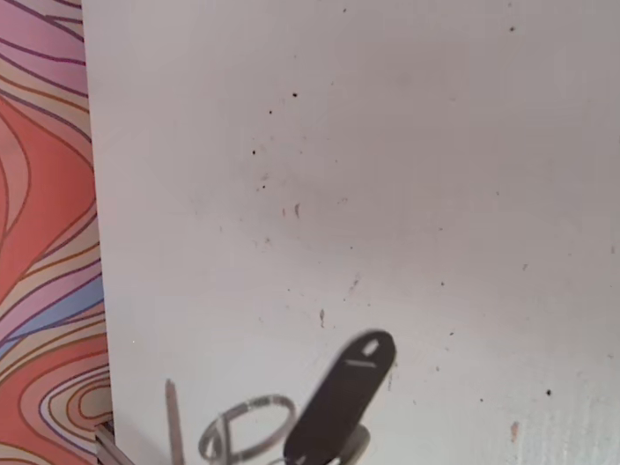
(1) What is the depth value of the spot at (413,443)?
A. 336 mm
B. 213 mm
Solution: A. 336 mm
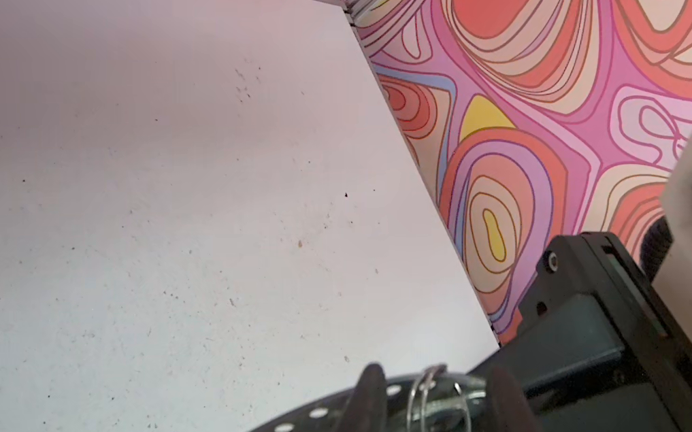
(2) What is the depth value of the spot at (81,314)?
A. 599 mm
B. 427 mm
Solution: B. 427 mm
